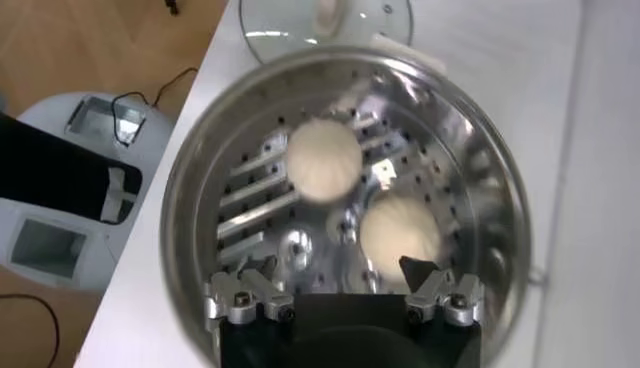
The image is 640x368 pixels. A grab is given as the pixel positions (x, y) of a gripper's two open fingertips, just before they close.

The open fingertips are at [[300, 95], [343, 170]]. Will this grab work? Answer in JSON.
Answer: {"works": false, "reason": "finger_hits_object"}

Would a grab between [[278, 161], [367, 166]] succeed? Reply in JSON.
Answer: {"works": true}

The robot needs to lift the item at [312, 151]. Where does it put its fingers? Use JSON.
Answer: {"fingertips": [[279, 148], [365, 176]]}

